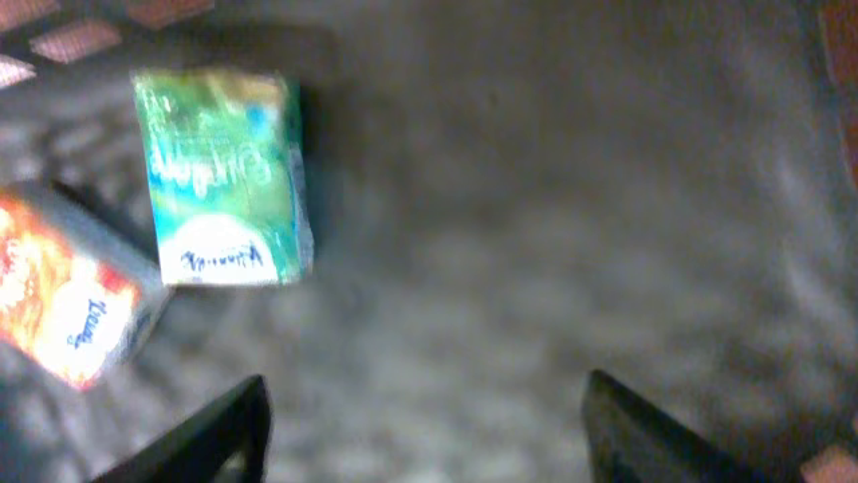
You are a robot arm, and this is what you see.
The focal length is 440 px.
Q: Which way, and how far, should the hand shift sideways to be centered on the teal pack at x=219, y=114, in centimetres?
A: 6.7 to the left
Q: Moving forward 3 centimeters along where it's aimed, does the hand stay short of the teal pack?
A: yes
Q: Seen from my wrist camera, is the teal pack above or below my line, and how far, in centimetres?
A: 4.8 up
